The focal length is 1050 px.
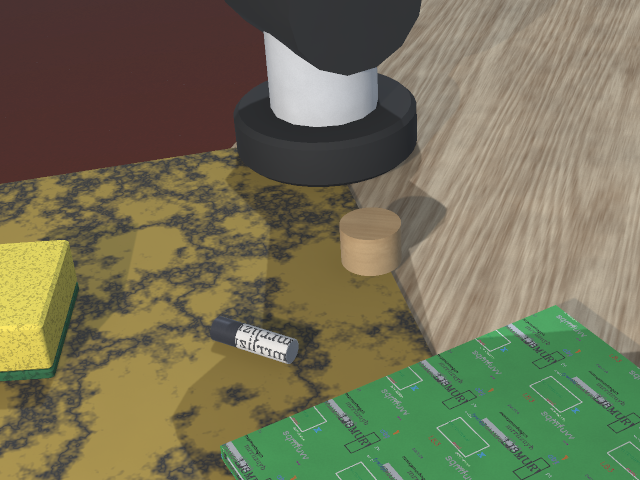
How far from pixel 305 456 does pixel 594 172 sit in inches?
13.56

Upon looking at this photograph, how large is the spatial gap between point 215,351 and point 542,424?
0.612 ft

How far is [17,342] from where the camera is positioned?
0.56 metres

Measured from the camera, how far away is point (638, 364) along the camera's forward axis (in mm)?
563

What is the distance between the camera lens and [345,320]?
60.7 cm

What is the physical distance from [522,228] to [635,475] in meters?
0.23

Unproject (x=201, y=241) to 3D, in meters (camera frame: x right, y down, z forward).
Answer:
(-0.078, 0.001, 0.688)

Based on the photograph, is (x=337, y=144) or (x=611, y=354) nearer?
(x=611, y=354)

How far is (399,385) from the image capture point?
0.54 m

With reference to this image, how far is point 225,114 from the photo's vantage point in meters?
3.02

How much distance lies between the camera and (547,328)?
574 millimetres

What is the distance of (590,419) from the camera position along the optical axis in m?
0.51

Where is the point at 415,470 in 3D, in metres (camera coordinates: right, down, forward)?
(0.045, 0.108, 0.490)

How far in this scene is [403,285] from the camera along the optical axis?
25.09 inches

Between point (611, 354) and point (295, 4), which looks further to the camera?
point (295, 4)
